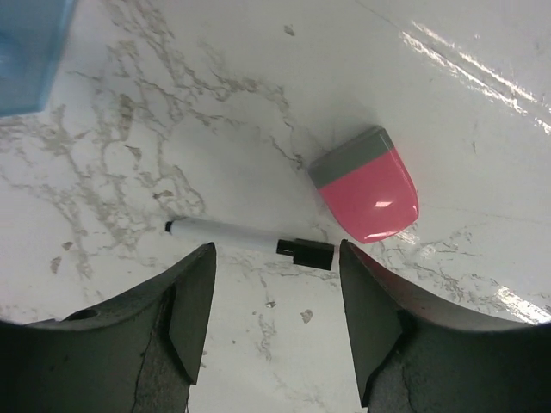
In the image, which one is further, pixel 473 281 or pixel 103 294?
pixel 103 294

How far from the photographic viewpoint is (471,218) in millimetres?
186

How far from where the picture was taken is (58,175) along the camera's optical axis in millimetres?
218

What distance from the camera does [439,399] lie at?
6.2cm

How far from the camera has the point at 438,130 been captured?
17.4 cm

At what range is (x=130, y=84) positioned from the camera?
190 millimetres

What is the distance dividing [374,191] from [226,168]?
86 mm

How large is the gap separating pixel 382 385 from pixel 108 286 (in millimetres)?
216

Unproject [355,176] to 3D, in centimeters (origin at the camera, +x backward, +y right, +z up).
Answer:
(-16.5, 3.6, 1.5)

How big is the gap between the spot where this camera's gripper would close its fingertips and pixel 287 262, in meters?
0.07

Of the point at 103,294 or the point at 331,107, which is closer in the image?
the point at 331,107

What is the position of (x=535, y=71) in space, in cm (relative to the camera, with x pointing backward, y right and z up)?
(-15.9, 12.1, 6.5)

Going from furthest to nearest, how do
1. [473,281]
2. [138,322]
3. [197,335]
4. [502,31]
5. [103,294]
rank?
[103,294] → [473,281] → [502,31] → [197,335] → [138,322]

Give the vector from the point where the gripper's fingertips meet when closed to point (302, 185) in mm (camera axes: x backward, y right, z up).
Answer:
(-45, 14, 31)

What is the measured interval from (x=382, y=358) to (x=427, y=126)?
0.13 meters

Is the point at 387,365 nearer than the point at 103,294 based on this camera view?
Yes

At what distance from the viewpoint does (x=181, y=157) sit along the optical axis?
0.657ft

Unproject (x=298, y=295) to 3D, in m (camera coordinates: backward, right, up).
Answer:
(-0.220, 0.012, -0.057)

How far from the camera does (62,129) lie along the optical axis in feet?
0.68

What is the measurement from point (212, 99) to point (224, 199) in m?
0.06

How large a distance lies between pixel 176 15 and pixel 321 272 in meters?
0.17

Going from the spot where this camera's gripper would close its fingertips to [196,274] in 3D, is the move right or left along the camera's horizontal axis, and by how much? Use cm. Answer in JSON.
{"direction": "left", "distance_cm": 2.7}

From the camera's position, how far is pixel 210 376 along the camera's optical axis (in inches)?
10.08

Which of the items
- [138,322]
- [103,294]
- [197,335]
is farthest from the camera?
[103,294]

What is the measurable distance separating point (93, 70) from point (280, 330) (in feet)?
0.65

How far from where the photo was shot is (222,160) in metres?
0.20

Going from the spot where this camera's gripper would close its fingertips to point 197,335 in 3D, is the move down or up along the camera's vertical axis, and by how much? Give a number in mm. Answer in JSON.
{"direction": "down", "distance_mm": 25}
